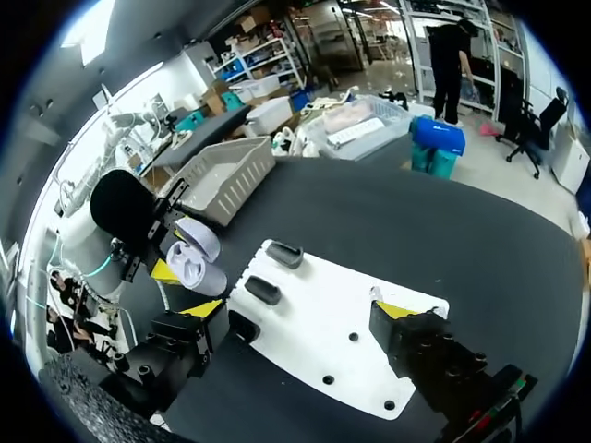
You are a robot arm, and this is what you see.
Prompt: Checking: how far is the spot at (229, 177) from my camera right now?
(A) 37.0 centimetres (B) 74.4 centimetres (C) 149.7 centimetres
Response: (A) 37.0 centimetres

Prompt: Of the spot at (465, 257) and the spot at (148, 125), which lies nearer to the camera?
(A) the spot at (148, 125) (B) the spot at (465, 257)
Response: (B) the spot at (465, 257)

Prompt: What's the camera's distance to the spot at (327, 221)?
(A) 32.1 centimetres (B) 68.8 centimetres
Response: (A) 32.1 centimetres

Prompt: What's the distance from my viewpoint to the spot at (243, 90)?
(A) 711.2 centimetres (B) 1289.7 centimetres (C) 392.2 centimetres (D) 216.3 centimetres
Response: (D) 216.3 centimetres

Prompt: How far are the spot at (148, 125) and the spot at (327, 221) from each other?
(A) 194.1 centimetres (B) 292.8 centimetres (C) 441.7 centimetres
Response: (C) 441.7 centimetres

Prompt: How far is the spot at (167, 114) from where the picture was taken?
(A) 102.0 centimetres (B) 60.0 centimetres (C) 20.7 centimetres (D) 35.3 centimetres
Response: (A) 102.0 centimetres

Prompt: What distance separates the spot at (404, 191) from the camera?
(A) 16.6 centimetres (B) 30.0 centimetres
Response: (B) 30.0 centimetres

